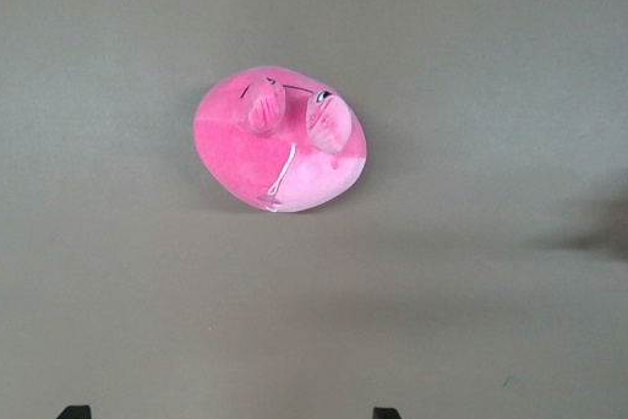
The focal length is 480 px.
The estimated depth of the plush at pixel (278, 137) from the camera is 0.455 meters.
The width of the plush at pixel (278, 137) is 0.167 meters.
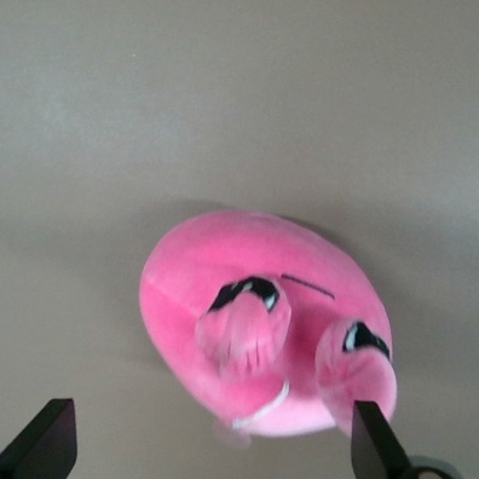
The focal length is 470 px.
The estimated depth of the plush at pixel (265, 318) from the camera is 0.226 meters.
